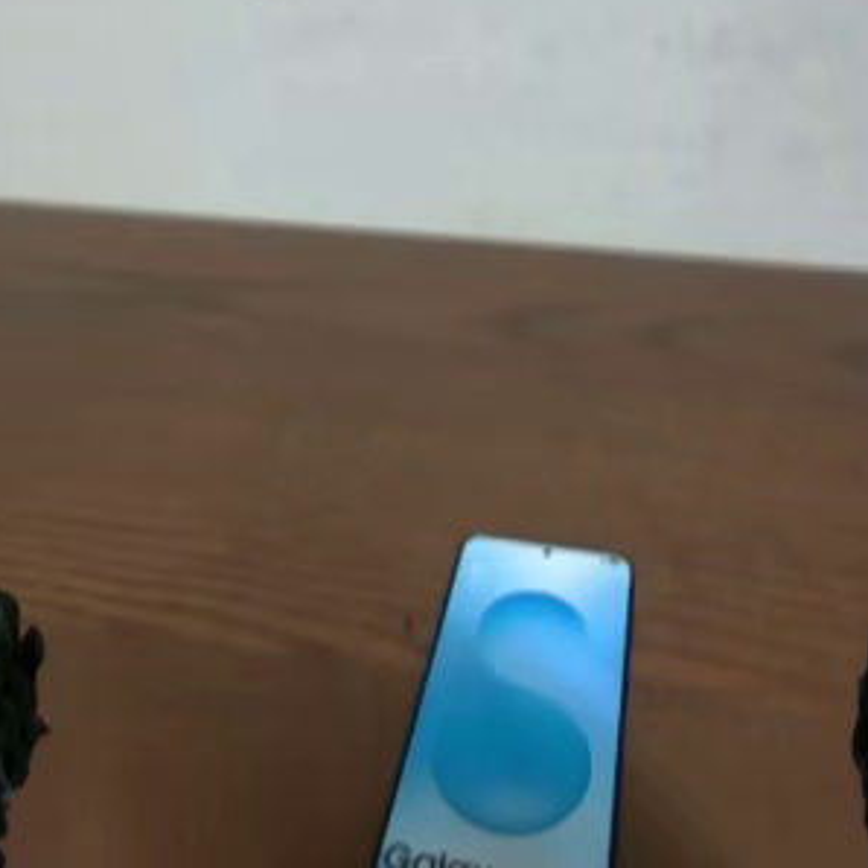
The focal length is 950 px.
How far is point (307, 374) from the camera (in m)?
0.526
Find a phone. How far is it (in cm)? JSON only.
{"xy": [511, 776], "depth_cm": 32.2}
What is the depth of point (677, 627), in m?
0.387
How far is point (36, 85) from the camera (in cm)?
63.3
